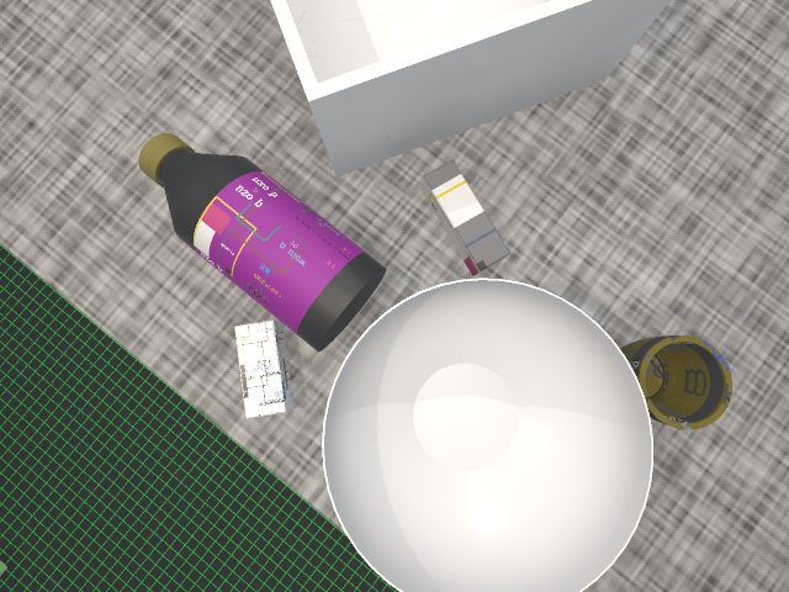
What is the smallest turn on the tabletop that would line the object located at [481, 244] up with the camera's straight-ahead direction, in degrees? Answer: 29
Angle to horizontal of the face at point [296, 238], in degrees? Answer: 21
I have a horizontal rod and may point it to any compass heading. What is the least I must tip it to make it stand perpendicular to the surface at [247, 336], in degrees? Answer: 90
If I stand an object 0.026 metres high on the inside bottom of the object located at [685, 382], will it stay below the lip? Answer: yes
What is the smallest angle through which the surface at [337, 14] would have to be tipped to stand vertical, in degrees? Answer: 90
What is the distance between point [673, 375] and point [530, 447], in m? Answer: 0.101
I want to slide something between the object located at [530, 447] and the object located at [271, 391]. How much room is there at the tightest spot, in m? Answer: 0.040
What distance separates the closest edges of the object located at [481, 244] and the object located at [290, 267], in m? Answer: 0.050
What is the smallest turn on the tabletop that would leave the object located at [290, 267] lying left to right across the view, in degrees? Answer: 39
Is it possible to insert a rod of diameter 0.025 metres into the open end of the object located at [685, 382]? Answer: yes
